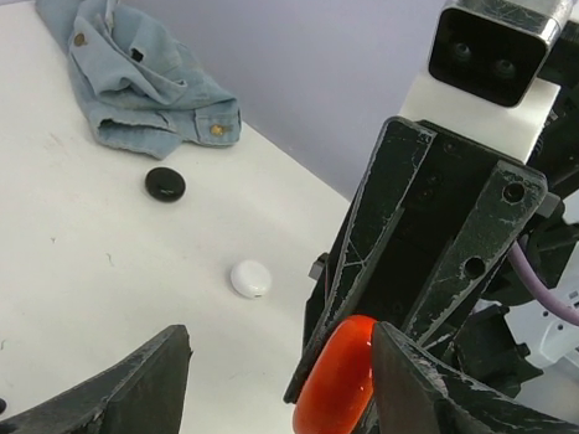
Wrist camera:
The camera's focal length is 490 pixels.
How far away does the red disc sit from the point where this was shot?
15.4cm

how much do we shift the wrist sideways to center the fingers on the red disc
right by 1.9cm

